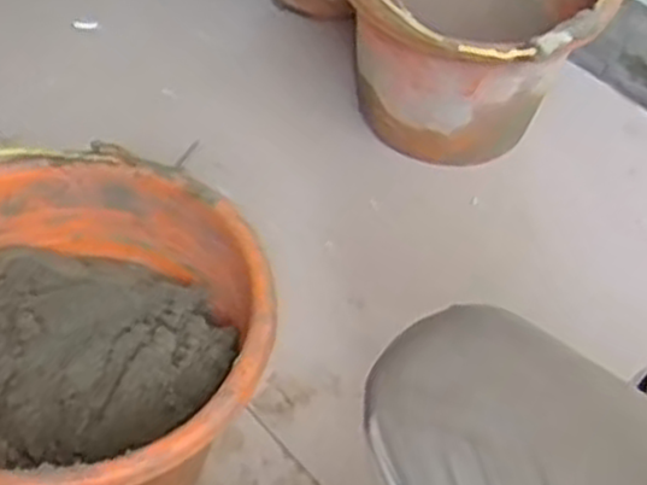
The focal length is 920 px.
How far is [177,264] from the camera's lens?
2.355 feet

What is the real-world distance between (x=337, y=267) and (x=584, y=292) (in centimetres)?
25.9

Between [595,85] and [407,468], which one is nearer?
[407,468]

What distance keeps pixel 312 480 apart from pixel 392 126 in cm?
40.9

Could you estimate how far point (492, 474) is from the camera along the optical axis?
448 mm

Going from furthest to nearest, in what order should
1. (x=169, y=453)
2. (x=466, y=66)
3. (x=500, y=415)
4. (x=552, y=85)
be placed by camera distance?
(x=552, y=85) → (x=466, y=66) → (x=169, y=453) → (x=500, y=415)

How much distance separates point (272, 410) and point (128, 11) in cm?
56.8

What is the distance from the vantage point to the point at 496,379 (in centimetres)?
45.8

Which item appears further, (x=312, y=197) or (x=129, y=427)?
(x=312, y=197)

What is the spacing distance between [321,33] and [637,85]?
37.3 centimetres

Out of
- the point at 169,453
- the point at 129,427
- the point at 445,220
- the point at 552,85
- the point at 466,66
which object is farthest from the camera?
the point at 552,85

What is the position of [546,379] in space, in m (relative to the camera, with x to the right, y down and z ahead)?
(0.111, 0.068, 0.463)

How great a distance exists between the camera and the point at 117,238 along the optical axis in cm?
71.9

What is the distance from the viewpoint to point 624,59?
3.494 feet

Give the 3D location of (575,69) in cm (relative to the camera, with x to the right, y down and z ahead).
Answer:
(30.0, -20.7, 110.2)

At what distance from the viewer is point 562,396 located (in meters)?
0.46

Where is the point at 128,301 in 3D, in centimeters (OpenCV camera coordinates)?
(-14.9, 4.5, 69.8)

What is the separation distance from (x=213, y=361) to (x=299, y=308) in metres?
0.23

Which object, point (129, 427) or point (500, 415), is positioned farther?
point (129, 427)

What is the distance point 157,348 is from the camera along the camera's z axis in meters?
0.66

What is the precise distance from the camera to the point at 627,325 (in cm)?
93.5

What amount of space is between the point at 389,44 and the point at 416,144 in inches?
6.37

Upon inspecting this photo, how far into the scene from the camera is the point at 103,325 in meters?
0.70
